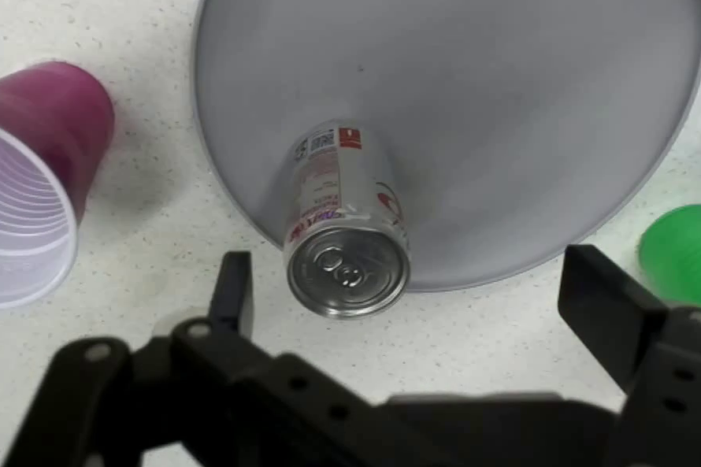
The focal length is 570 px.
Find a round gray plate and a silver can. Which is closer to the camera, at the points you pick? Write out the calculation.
Round gray plate: at (498, 87), depth ≈ 31.4 cm
Silver can: at (346, 201), depth ≈ 24.9 cm
Comparison: 24.9 < 31.4
Closer to the camera: silver can
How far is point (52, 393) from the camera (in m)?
0.093
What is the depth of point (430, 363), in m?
0.426
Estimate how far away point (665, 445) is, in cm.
7.4
